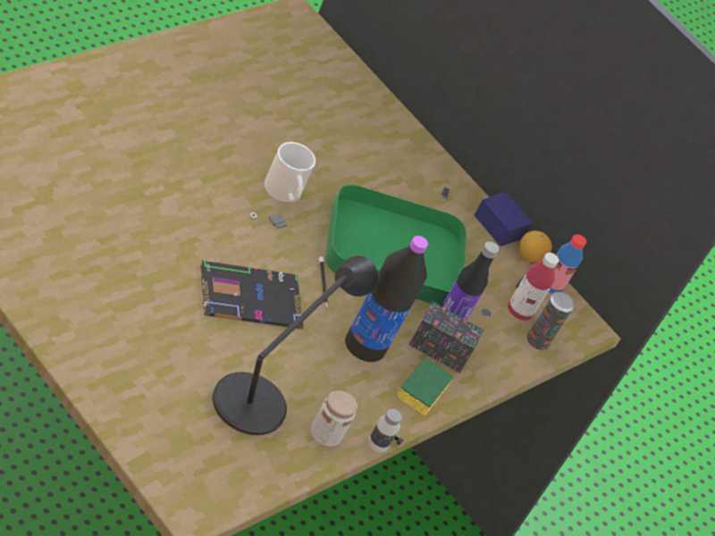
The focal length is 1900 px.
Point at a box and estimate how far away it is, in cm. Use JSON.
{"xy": [446, 337], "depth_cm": 380.5}
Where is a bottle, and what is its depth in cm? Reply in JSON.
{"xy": [471, 283], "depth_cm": 382.6}
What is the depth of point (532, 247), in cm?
411.1
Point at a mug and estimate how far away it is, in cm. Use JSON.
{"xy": [290, 171], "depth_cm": 395.7}
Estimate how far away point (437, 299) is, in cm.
395.1
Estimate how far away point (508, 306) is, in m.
4.03
